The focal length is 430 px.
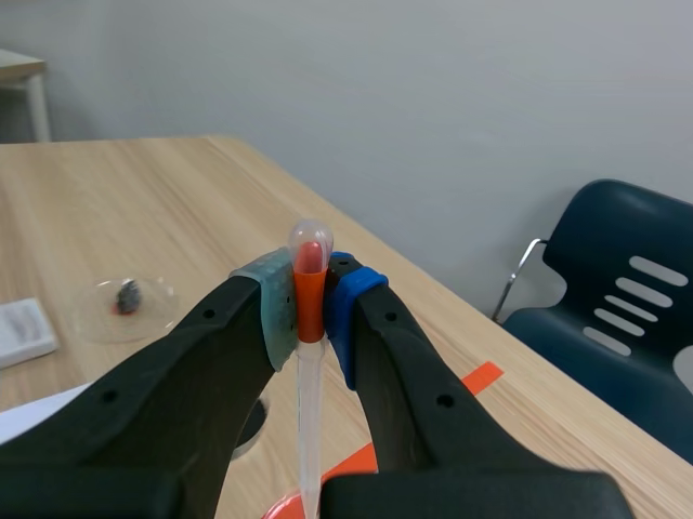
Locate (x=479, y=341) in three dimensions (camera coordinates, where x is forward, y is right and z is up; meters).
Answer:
(0.468, 0.139, -0.093)

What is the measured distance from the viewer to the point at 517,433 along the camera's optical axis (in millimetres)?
372

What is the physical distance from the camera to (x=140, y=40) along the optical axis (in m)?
0.989

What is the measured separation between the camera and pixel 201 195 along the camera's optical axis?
0.619 meters

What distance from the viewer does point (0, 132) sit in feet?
3.525

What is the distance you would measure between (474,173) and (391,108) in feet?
0.800

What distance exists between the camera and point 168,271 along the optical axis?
1.508 feet

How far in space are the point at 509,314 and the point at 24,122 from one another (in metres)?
1.343

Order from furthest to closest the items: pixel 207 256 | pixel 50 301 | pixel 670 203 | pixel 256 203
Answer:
pixel 670 203
pixel 256 203
pixel 207 256
pixel 50 301

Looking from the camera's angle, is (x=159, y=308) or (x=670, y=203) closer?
(x=159, y=308)

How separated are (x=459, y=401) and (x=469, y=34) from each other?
94.0 cm

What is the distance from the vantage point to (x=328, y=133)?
1025 millimetres

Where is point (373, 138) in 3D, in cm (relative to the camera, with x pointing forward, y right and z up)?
(101.1, 4.7, 28.3)

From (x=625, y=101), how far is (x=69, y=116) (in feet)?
4.450

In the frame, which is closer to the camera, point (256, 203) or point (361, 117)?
point (256, 203)

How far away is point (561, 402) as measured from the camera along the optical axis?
413 millimetres

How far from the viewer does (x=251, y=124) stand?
1044mm

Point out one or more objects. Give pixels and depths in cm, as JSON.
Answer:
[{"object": "dropper", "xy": [308, 293], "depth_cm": 10.5}]
